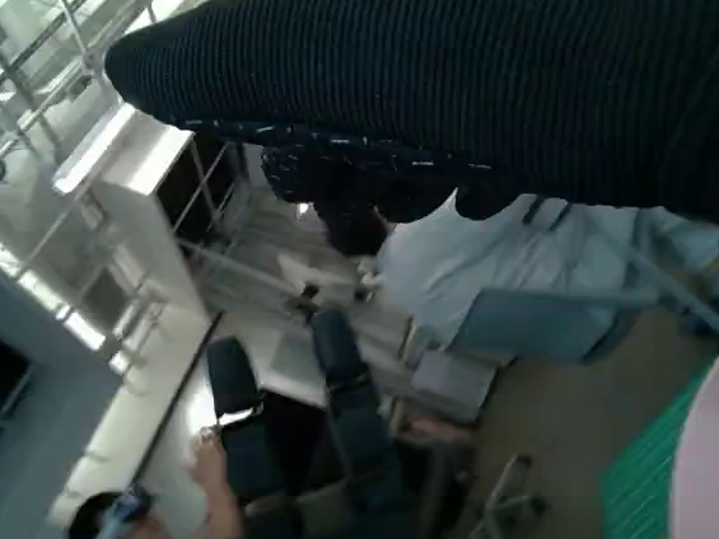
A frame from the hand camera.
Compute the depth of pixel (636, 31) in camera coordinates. 5.5 centimetres
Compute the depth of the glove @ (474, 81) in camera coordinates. 6.2 centimetres
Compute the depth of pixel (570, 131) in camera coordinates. 6.0 centimetres
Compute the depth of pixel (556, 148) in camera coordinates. 6.1 centimetres
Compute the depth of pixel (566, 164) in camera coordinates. 6.2 centimetres
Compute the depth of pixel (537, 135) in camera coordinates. 6.2 centimetres
